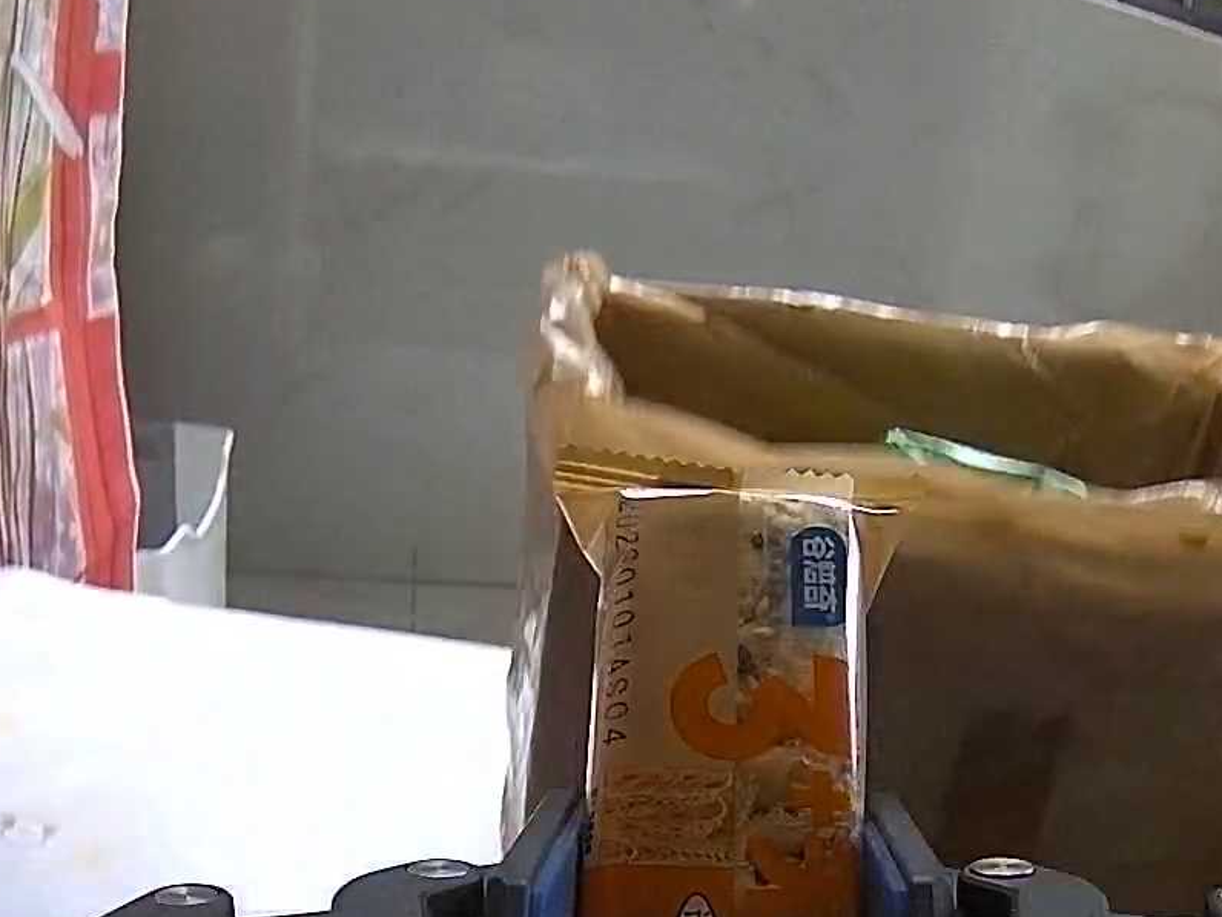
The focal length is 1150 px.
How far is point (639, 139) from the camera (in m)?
1.437
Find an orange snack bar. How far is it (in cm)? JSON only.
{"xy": [731, 816], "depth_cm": 13.1}
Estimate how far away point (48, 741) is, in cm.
44.1
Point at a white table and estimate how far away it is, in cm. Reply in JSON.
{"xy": [48, 816], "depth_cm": 39.7}
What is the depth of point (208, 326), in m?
1.415
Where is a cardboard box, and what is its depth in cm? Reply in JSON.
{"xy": [1046, 616], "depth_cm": 24.8}
